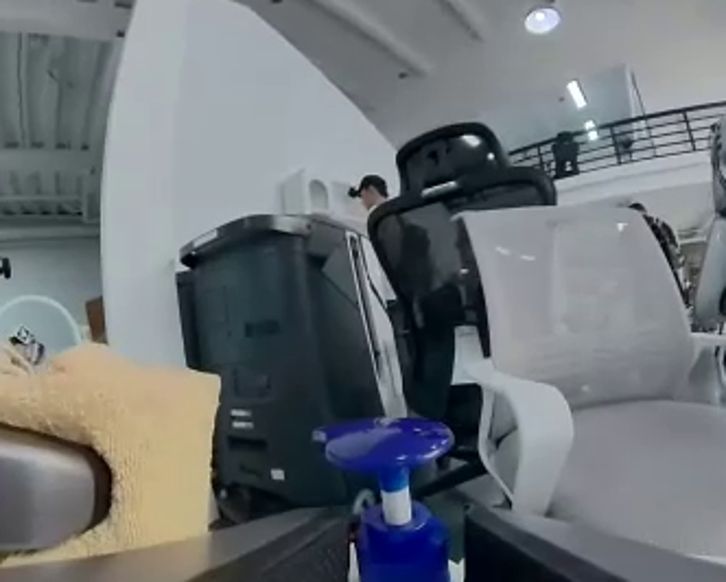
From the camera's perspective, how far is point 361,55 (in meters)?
5.349

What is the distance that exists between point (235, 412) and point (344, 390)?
0.363 m

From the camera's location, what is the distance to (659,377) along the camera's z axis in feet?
1.663

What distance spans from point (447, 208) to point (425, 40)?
19.961 feet

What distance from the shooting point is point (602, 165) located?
454.5 cm

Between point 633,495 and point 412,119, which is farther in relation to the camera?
point 412,119

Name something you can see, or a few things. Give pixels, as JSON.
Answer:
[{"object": "cloth", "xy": [97, 423]}]

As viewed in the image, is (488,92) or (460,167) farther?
(488,92)

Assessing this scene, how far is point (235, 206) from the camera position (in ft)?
7.316

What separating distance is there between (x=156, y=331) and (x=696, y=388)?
1.505m

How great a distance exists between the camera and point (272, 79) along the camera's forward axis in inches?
103.30

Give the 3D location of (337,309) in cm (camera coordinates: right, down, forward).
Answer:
(-7.9, 5.7, 104.2)

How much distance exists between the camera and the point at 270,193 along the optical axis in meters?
2.464

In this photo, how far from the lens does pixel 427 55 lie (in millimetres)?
5436

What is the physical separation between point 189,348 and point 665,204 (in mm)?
6365

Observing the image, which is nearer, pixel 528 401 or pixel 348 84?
pixel 528 401

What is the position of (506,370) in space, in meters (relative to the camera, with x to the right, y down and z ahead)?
(0.241, 0.131, 0.512)

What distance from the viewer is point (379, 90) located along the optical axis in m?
5.842
